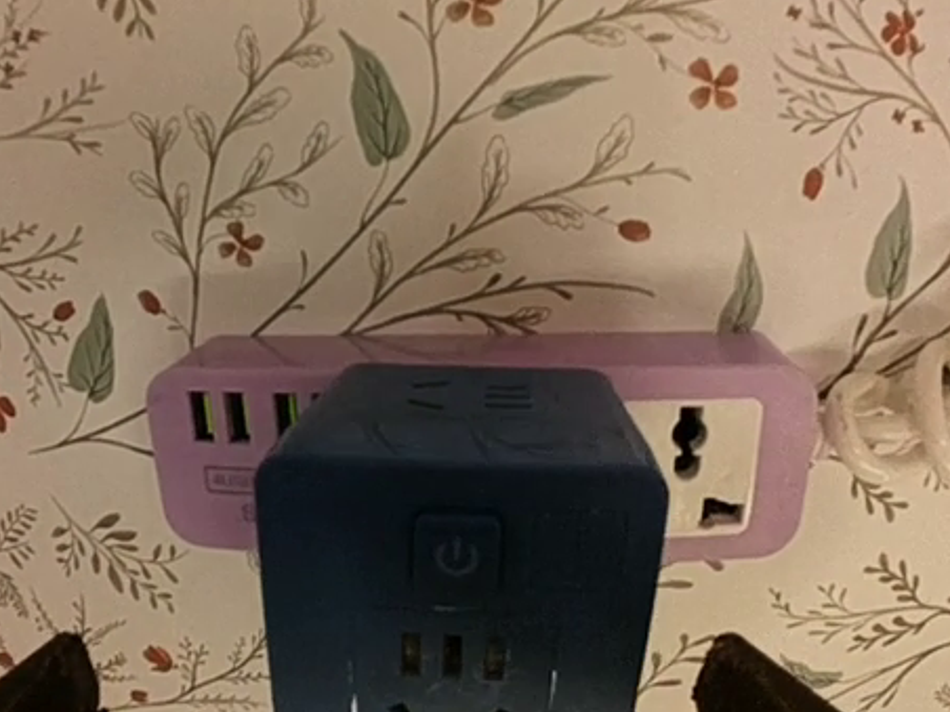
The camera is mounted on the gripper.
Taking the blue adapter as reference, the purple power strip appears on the left side in the photo.
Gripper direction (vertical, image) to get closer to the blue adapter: up.
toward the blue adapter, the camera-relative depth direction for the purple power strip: closer
